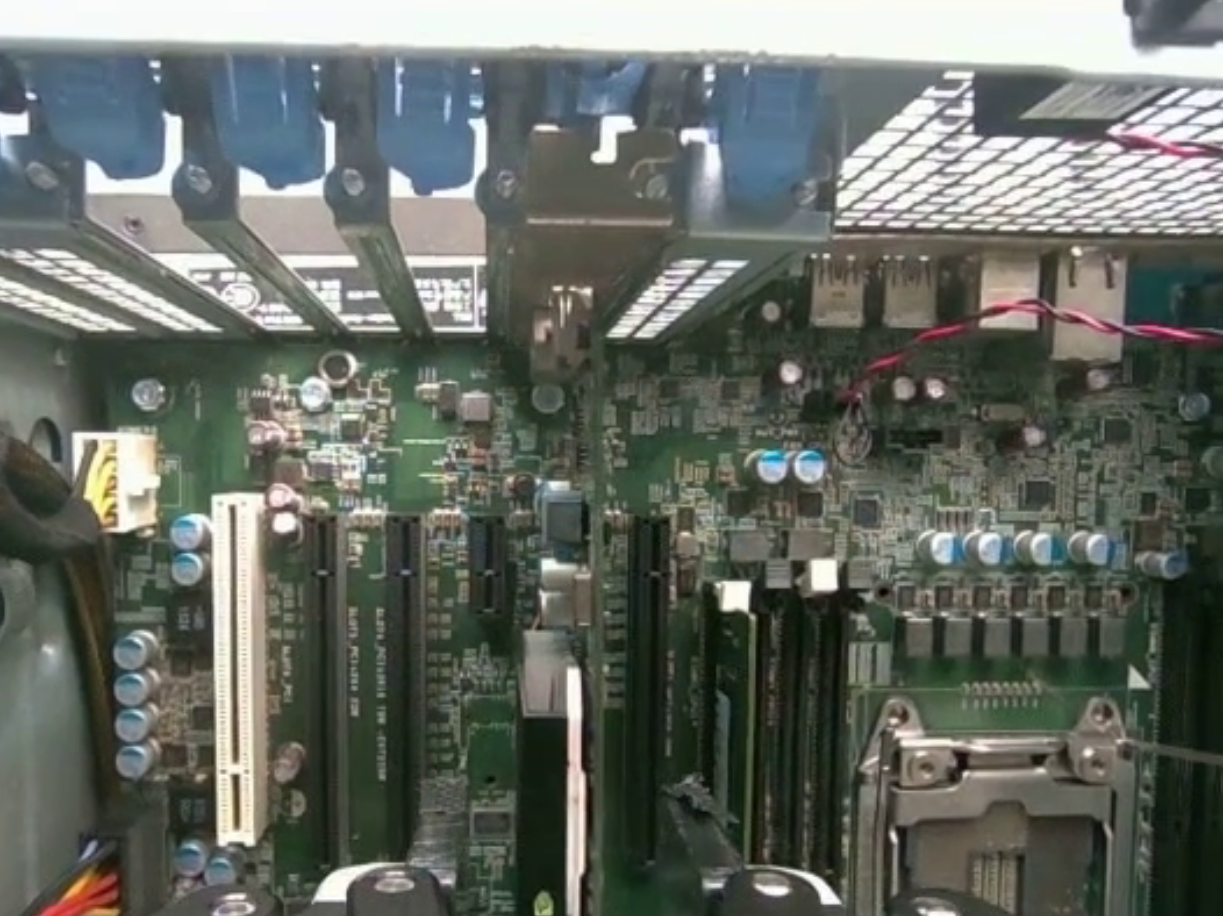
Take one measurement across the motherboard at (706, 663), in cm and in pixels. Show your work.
Real size: about 27.2 cm
Opposite edges: (120, 735), (1159, 609)
Size in the image = sqrt((1159 - 120)^2 + (735 - 609)^2) = 1047 px
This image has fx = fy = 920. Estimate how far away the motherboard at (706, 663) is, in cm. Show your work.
Depth = focal length * real size / size in the image = 920 * 27.2 / 1047 = 23.9 cm
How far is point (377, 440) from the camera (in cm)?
23.2
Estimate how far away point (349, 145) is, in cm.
11.9
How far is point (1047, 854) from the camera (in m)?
0.24
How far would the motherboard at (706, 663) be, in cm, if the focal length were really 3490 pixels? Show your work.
Depth = focal length * real size / size in the image = 3490 * 27.2 / 1047 = 90.7 cm
